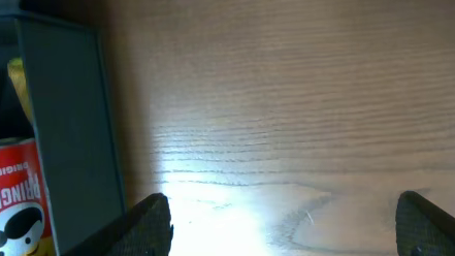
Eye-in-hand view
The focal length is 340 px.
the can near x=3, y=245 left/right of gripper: left
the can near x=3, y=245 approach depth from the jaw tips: 0.078 metres
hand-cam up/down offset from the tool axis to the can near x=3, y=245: down: 0.101 metres
